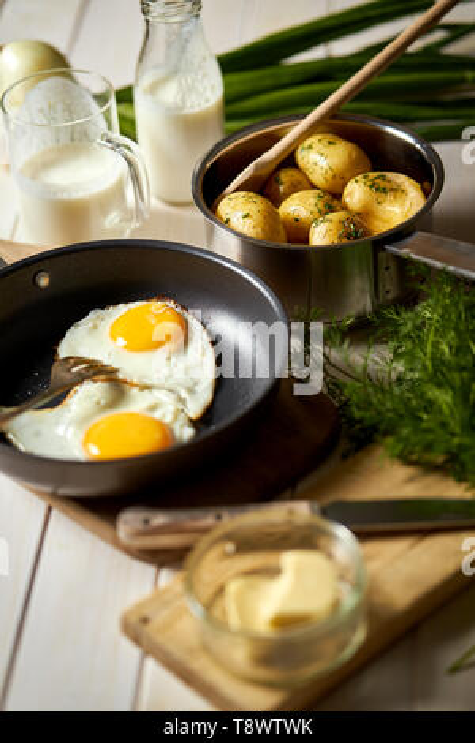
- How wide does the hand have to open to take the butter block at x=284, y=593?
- 36 mm
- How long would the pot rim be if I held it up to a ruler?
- 173 mm
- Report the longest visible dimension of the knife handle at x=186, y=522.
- 108 mm
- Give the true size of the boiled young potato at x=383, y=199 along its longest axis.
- 56 mm
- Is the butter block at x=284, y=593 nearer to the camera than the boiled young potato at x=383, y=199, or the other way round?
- the butter block
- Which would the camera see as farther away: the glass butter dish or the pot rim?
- the pot rim
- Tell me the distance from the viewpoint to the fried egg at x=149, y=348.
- 997 mm
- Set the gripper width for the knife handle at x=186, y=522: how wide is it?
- 20 mm
